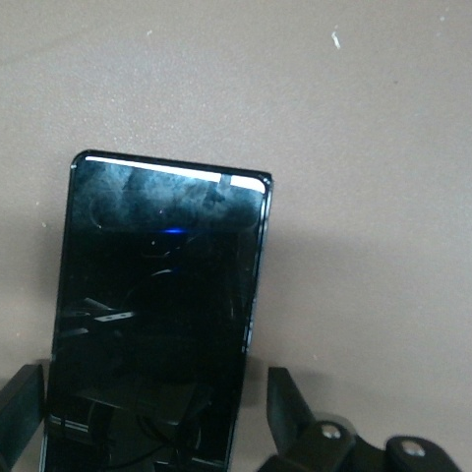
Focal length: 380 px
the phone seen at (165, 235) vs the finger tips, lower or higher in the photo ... higher
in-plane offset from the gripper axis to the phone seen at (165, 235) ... 0.2 in to the right / 2.5 in up
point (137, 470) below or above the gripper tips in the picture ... below
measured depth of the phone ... 5.2 in
